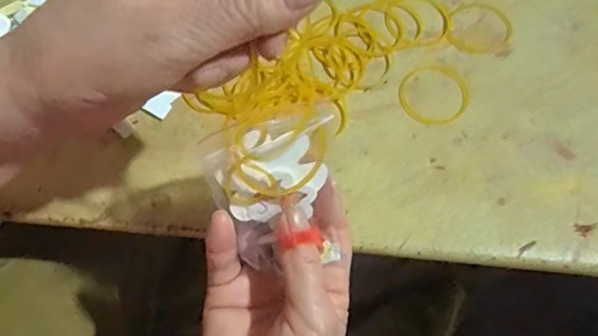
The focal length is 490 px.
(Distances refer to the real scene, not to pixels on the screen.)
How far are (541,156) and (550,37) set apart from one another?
10.2 centimetres

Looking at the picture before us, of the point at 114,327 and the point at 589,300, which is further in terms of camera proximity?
the point at 589,300

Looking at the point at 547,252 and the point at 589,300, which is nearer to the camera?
the point at 547,252

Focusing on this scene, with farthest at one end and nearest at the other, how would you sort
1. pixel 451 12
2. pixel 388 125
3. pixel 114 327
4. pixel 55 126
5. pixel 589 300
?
pixel 589 300
pixel 114 327
pixel 451 12
pixel 388 125
pixel 55 126

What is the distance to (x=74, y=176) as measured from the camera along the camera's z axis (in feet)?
1.058

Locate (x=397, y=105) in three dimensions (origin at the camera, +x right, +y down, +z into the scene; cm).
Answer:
(6.9, -4.4, 34.8)

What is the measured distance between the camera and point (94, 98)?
0.602ft

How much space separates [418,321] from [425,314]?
0.042ft

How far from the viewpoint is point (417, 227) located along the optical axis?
0.311 metres

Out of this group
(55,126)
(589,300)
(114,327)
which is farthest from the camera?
(589,300)

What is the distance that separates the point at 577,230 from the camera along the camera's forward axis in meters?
0.308

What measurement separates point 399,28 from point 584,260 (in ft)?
0.664

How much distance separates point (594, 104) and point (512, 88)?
56 millimetres

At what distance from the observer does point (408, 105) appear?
0.347m

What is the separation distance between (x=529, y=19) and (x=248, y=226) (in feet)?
0.894

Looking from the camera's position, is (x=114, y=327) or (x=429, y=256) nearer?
(x=429, y=256)

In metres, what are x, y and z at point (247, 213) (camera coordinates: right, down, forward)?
(-0.027, 0.024, 0.260)

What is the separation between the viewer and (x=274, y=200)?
26.1 cm

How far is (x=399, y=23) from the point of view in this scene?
0.376 m

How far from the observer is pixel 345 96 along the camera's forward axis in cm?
34.8

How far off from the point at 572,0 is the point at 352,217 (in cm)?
25.6

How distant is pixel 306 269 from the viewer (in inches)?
9.75

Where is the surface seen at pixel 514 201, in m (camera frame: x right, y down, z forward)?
(0.138, 0.021, 0.316)
